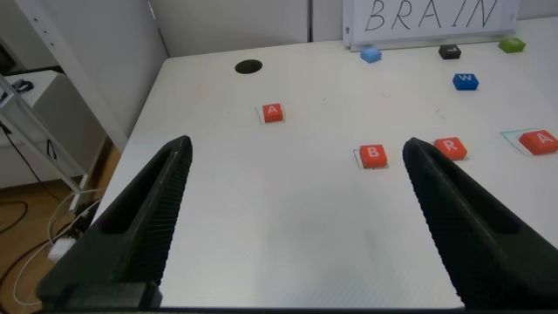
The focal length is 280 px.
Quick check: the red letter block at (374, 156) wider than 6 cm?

No.

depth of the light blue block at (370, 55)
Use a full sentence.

From the viewpoint of this photo, the light blue block at (370, 55) is 55.8 cm away.

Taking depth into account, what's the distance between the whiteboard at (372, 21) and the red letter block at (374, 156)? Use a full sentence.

A straight line from the whiteboard at (372, 21) to the red letter block at (374, 156) would be 35.3 cm long.

